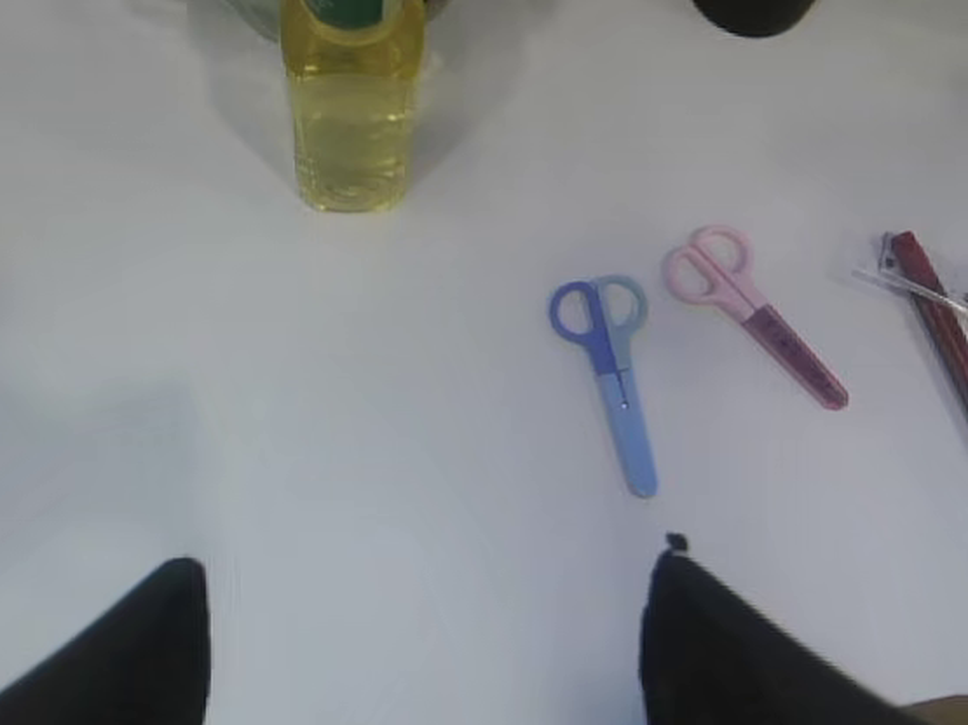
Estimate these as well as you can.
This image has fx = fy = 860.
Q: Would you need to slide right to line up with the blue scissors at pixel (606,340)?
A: yes
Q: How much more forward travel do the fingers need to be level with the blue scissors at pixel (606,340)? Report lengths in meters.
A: 0.343 m
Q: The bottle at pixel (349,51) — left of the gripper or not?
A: yes
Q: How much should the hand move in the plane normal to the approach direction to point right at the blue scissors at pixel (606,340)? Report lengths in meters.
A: right by 0.100 m, down by 0.066 m
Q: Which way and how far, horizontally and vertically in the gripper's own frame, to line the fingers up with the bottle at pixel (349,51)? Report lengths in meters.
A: left by 0.029 m, up by 0.078 m
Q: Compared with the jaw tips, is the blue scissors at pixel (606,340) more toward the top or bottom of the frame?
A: top
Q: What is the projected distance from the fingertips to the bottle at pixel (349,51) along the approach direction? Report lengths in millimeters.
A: 274 mm
